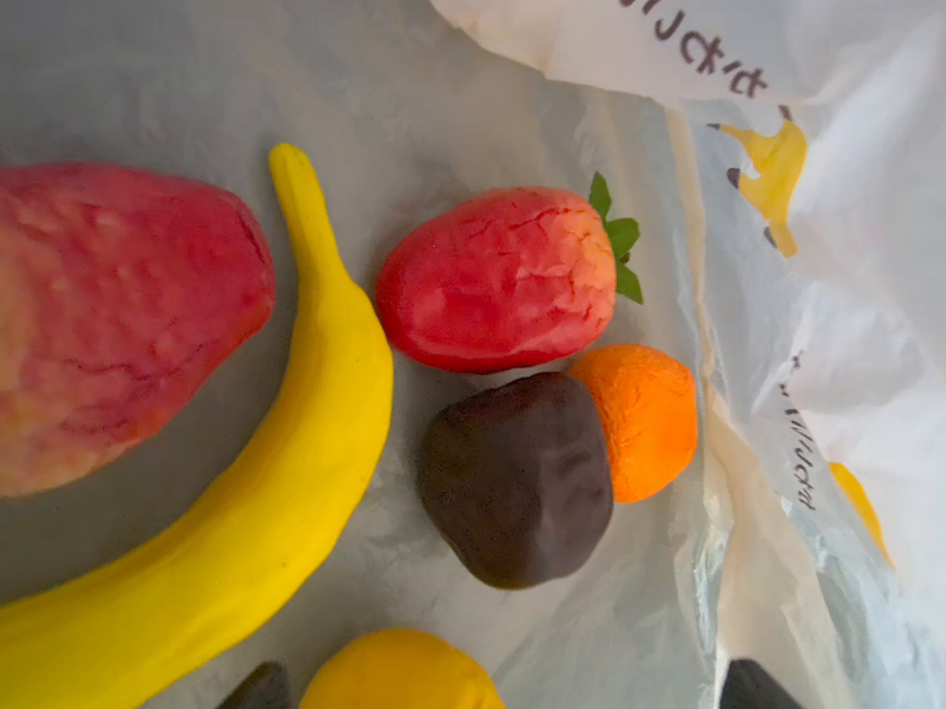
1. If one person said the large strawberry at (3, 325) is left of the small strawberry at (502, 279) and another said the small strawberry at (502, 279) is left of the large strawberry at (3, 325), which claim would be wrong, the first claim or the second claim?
The second claim.
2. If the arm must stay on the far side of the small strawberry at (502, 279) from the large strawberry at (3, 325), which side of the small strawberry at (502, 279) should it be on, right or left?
Right.
